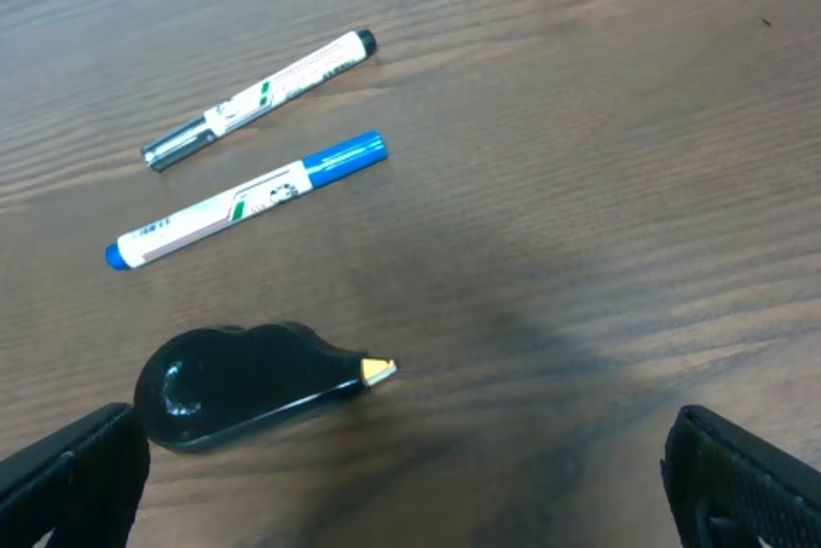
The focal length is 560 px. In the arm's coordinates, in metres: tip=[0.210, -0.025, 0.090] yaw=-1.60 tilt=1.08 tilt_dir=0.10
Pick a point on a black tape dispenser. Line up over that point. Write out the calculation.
Black tape dispenser: at (245, 382)
Spot straight below the gripper: (467, 524)
Error right in the image ≈ -0.075 m
Error up in the image ≈ 0.045 m
Image right, in the arm's axes = (cos(yaw), sin(yaw)) = (cos(-1.60), sin(-1.60)) = (-0.029, -1.000)
Image up, in the arm's axes = (-sin(yaw), cos(yaw)) = (1.000, -0.029)
Move = error right · image right + error up · image up = -0.075 · (-0.029, -1.000) + 0.045 · (1.000, -0.029) = (0.047, 0.074) m
Target = tip + move = (0.210, -0.025) + (0.047, 0.074) = (0.257, 0.049) m
Distance to move = √(0.047² + 0.074²) = 0.088 m
Lined up before the move (within 0.02 m)? 0.088 ≥ 0.02, so no
